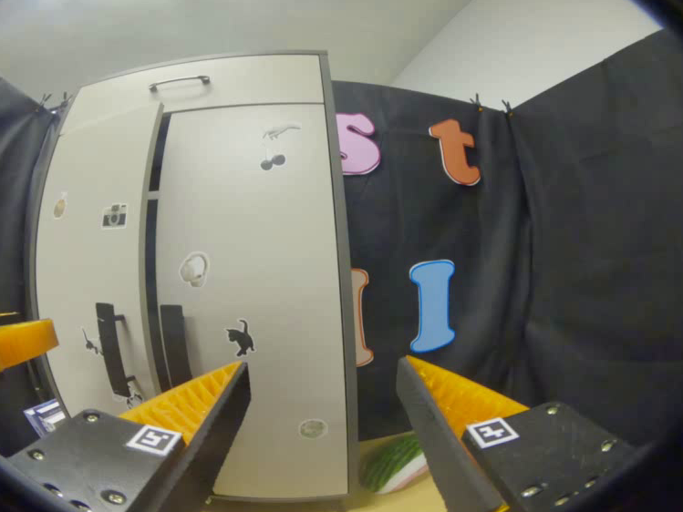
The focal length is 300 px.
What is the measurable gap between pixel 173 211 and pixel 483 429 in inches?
15.90

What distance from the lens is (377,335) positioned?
2.705ft

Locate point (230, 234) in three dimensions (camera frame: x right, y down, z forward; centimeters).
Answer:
(-14.3, -3.0, 35.5)

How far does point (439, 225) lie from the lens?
86.4 cm

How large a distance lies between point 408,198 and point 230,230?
0.617 metres

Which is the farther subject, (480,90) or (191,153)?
(480,90)

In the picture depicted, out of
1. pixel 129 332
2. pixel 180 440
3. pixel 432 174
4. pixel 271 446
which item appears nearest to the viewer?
pixel 180 440

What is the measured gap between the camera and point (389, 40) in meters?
1.595

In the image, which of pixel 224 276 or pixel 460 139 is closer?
pixel 224 276

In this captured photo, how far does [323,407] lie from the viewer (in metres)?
0.359

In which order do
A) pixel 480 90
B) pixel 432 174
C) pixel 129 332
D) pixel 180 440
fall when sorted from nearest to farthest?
pixel 180 440 → pixel 129 332 → pixel 432 174 → pixel 480 90

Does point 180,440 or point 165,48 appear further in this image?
point 165,48

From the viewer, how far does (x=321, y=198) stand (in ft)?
1.264

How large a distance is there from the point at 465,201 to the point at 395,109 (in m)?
0.423

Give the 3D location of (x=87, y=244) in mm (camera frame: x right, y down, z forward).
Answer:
(-314, -11, 262)

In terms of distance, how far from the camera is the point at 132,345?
0.867ft

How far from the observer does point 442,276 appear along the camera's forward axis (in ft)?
2.829

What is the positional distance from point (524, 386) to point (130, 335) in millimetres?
1230

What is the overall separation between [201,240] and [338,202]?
19.1 cm

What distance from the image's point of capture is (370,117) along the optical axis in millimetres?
837

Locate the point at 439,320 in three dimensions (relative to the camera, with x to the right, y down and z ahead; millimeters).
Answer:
(310, 230, 863)

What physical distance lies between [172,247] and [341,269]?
22.7 centimetres

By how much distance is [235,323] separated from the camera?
34.7 cm
